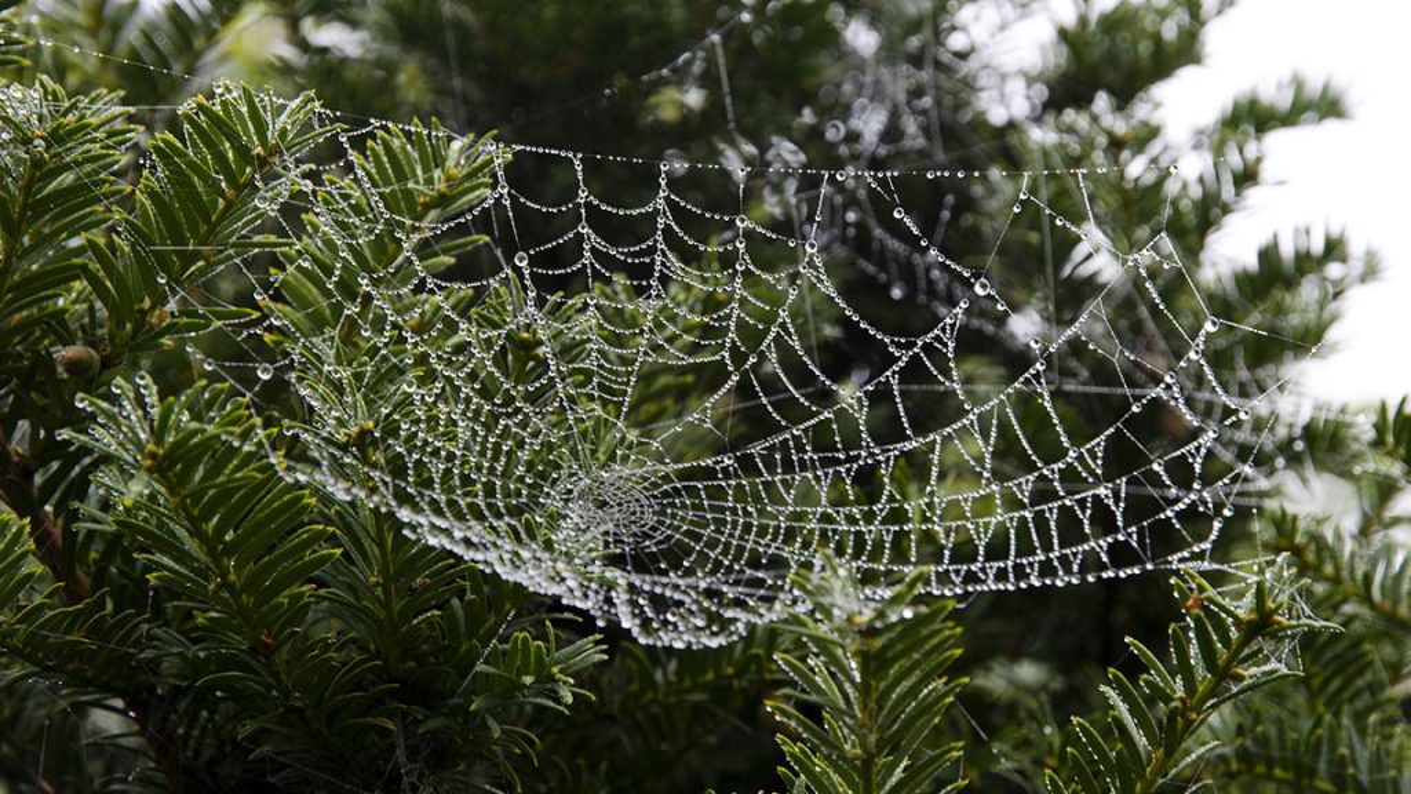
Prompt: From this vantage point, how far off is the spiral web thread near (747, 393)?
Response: The depth is 0.406 m.

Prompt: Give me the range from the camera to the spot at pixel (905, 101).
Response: Close to 0.509 m.

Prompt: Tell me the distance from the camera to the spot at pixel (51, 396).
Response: Approximately 0.300 m.

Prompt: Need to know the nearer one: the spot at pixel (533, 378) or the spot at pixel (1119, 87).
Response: The closer one is the spot at pixel (533, 378).

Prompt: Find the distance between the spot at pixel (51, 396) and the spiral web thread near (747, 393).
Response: Roughly 0.166 m.

